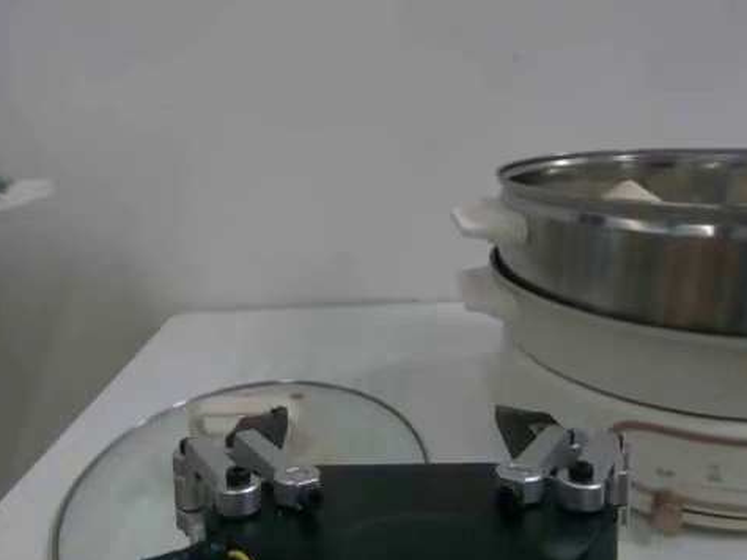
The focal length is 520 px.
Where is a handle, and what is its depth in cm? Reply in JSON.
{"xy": [485, 219], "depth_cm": 37.5}
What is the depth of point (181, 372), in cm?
58.6
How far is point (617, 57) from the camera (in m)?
0.633
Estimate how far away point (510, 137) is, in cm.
66.7
